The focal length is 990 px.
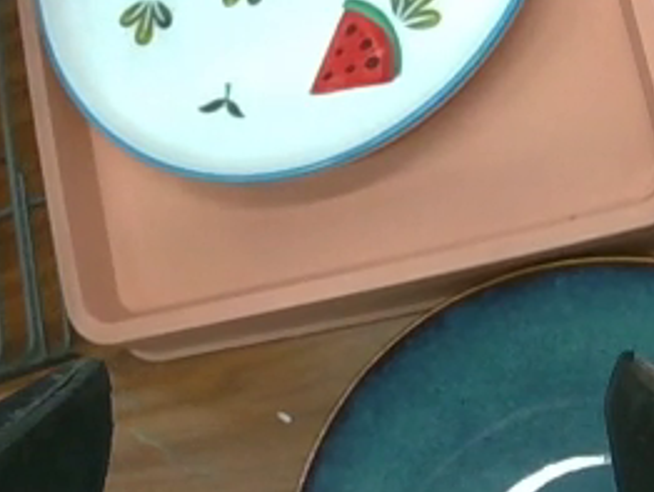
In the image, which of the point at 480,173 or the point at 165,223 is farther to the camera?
the point at 165,223

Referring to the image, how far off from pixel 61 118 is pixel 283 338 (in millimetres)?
119

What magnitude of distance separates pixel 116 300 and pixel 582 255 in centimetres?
17.5

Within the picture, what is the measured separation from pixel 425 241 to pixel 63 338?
165 mm

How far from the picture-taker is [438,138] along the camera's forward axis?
0.333m

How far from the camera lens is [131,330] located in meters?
0.350

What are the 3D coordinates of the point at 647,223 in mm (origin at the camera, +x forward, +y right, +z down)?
(282, 93, -6)

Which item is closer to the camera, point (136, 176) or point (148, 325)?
point (148, 325)

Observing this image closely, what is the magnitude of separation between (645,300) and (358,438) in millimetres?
103

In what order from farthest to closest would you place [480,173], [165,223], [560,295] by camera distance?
1. [165,223]
2. [480,173]
3. [560,295]

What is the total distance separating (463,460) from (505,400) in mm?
25

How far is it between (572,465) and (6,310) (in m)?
0.246

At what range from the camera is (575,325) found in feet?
0.994

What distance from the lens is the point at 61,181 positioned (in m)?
0.371

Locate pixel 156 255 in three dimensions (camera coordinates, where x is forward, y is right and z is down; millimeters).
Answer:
(373, -64, 4)

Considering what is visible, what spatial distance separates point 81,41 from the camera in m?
0.382

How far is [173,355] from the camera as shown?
383 millimetres

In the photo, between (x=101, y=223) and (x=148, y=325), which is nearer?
(x=148, y=325)

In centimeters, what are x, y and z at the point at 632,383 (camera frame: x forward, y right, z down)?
(13.5, 4.3, 1.9)

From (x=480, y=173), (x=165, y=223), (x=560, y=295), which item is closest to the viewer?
(x=560, y=295)

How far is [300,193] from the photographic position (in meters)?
0.352

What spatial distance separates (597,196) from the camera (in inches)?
12.19

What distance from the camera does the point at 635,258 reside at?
0.959ft
